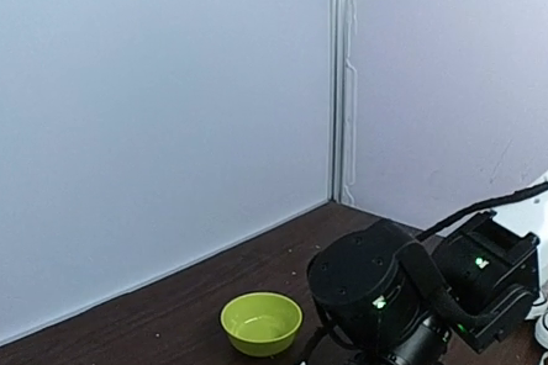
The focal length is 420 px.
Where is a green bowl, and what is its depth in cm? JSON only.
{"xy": [262, 321], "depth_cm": 59.9}
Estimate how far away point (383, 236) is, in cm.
24.6
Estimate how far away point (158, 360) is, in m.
0.538
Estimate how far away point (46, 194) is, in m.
0.584
